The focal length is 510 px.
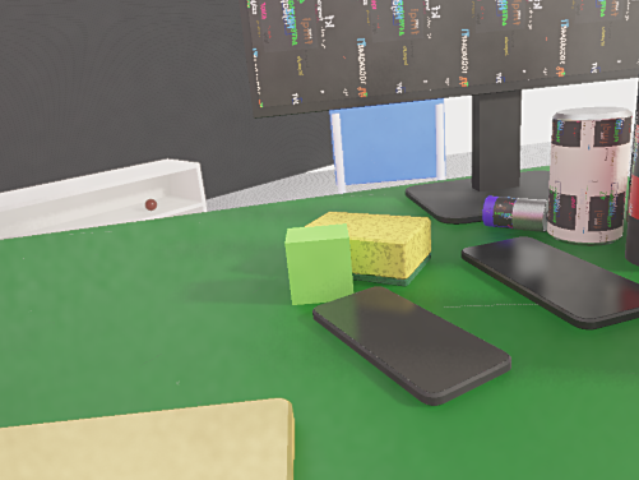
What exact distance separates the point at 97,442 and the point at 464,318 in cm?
24.9

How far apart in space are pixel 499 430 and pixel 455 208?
37.1cm

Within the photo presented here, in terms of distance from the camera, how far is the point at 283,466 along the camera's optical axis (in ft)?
0.78

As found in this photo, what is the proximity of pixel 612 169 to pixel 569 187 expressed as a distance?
1.48 inches

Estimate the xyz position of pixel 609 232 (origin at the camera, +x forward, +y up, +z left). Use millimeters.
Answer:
(472, 7, -267)

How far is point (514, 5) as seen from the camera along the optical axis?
586mm

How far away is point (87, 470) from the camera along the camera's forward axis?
0.25 metres

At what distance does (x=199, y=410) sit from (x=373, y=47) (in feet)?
1.48

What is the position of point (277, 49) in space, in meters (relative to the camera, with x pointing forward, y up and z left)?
(0.567, 0.213, 0.047)

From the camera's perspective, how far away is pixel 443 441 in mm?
259

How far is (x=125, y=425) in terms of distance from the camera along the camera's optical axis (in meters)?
0.28

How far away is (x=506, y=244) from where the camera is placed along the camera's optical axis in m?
0.48

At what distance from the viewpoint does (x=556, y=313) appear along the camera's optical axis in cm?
36.2

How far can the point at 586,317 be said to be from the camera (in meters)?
0.34
